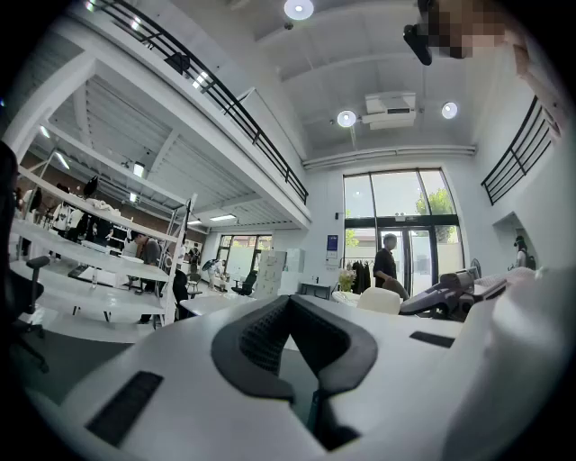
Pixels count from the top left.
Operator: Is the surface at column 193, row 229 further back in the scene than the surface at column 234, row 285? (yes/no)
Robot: Yes
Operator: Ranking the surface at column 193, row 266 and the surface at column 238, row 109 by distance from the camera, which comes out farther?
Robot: The surface at column 193, row 266
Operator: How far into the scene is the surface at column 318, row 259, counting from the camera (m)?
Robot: Approximately 3.80 metres
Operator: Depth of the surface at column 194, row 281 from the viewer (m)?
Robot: Approximately 3.76 metres
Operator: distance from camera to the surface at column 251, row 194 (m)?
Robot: Approximately 3.06 metres
